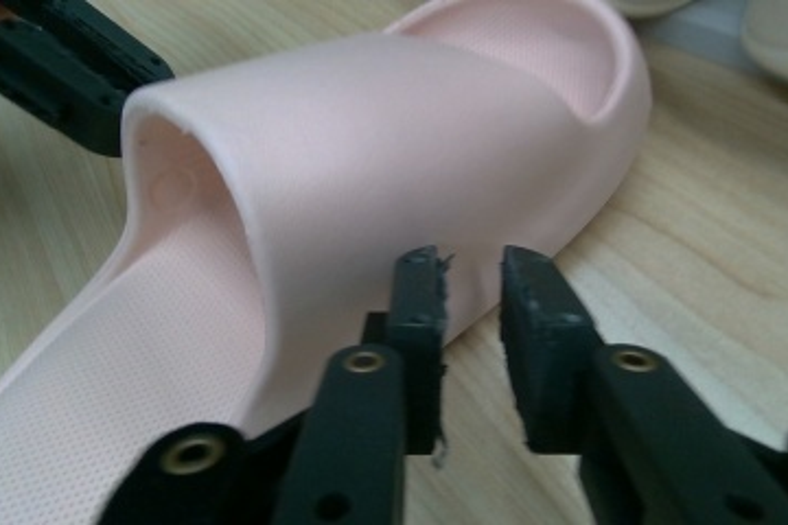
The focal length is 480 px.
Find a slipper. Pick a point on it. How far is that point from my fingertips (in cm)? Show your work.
Where the fingertips would meet: pixel (470, 289), depth ≈ 11.2 cm
Slipper: pixel (445, 132), depth ≈ 10.3 cm
Ahead = object depth - fingertip depth = 10.3 - 11.2 = -0.9 cm
Right of the fingertips ≈ -0.6 cm
Down from the fingertips ≈ -3.5 cm
Total distance = √(ahead² + right² + down²) = √((-0.9)² + (-0.6)² + (-3.5)²) = 3.7 cm
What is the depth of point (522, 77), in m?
0.108
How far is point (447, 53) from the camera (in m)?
0.100
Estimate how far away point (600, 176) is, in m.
0.137
